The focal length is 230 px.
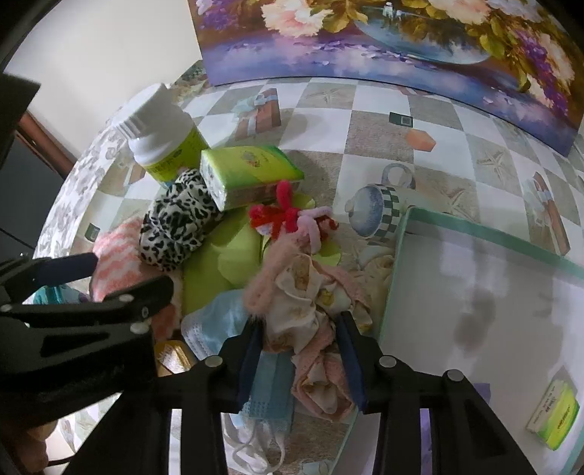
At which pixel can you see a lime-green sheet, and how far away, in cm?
(221, 265), 15.0 cm

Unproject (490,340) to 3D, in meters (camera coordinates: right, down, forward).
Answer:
(0.135, 0.067, 0.103)

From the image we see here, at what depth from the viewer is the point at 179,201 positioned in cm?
14.2

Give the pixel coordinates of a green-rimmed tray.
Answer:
[403, 254]

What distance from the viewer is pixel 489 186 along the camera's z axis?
0.150 meters

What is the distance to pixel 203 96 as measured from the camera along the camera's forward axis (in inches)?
11.74

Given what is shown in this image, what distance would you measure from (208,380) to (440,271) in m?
0.147

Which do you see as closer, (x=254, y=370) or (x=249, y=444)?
(x=254, y=370)

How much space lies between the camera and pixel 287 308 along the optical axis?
0.102 meters

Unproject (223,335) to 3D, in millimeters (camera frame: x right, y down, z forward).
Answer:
(-41, 57, 125)

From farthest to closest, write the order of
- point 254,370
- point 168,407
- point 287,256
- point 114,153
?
1. point 114,153
2. point 287,256
3. point 254,370
4. point 168,407

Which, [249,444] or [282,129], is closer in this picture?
[249,444]

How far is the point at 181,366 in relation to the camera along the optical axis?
0.122 metres

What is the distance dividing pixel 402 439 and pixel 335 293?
79mm

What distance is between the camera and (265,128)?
0.739ft

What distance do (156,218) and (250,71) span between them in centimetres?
26.6

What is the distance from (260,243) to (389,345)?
0.107 meters

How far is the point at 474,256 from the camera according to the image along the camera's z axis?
129mm

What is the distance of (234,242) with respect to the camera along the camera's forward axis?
0.523ft
